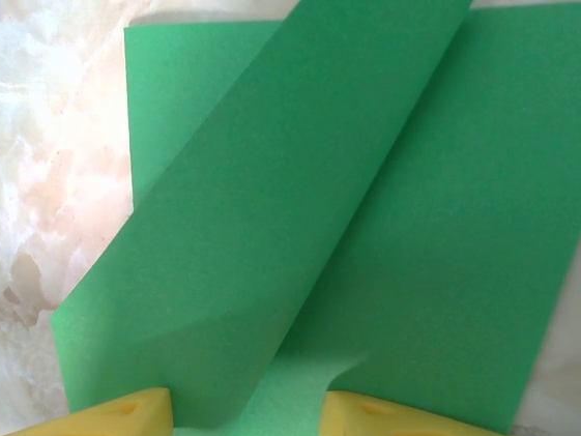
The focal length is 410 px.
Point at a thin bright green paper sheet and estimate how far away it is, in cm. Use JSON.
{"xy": [185, 308], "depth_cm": 8.6}
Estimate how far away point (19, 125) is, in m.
0.134
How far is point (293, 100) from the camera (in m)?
0.073
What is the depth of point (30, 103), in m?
0.127
